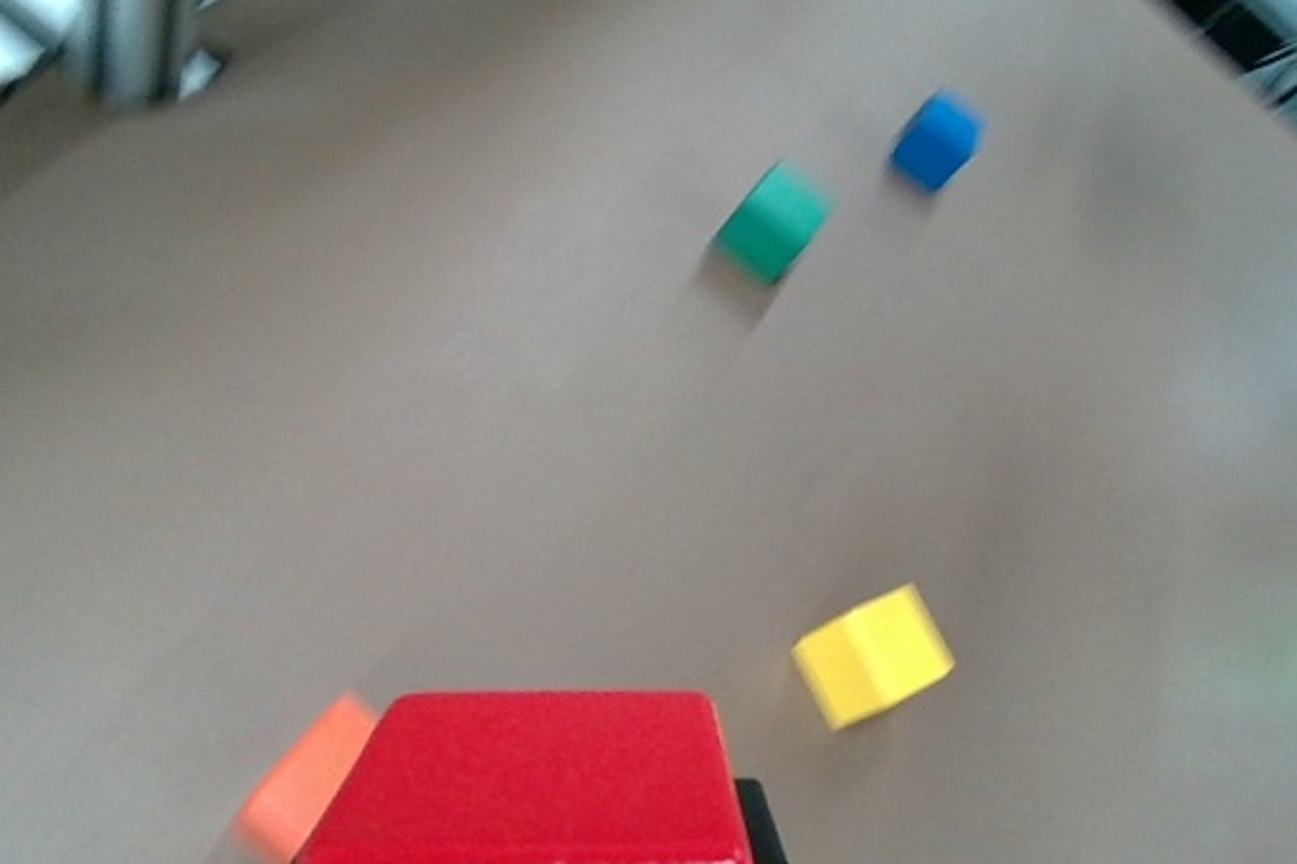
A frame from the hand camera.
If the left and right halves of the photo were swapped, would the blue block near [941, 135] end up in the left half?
yes
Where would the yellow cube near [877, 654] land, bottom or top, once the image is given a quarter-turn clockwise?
bottom
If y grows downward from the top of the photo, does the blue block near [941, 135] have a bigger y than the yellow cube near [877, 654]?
no
